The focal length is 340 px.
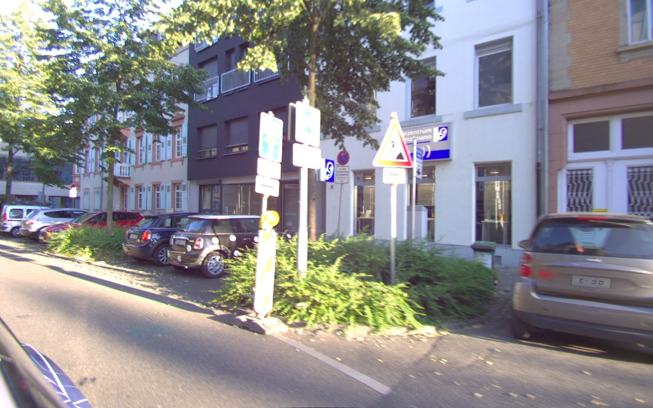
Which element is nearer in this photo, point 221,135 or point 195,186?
point 221,135

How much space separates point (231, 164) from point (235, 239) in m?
9.34

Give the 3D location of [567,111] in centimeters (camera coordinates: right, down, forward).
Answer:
(622, -224, 859)

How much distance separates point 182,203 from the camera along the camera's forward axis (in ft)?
64.8

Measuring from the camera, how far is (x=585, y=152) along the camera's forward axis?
8521 mm

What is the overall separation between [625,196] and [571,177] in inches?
44.8

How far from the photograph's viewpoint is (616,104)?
26.3 feet

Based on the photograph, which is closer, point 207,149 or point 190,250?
point 190,250

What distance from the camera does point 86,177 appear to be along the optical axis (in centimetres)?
2952

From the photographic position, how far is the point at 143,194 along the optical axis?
22.8m

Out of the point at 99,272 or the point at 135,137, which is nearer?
the point at 99,272

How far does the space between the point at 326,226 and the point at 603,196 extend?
8.38m

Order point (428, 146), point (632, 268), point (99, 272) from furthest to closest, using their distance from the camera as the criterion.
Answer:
point (428, 146), point (99, 272), point (632, 268)

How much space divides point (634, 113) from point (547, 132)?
1771mm

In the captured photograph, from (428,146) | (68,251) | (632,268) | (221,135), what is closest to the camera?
(632,268)

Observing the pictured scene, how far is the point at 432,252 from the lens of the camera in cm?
605

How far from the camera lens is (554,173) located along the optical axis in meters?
8.69

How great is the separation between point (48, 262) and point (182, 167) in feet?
34.3

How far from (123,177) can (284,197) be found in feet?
46.7

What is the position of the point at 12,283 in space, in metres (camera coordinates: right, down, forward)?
(-6.43, 1.63, 7.06)

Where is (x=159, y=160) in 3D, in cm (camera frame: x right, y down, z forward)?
(-1049, -266, 2197)

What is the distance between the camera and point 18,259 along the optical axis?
423 inches

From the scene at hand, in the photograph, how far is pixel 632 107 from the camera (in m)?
7.89
